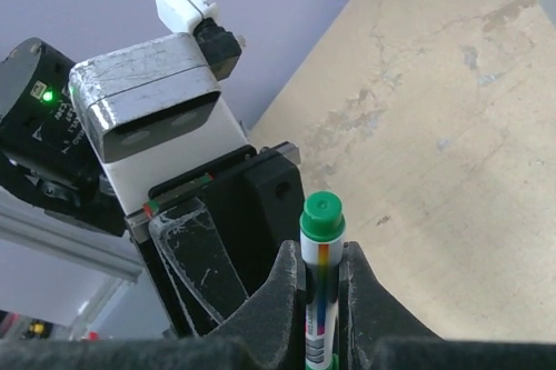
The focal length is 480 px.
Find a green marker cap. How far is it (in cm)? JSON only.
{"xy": [321, 216], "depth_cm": 10.9}
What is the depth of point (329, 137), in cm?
57.4
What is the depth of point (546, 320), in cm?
30.9
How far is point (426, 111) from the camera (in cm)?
47.2
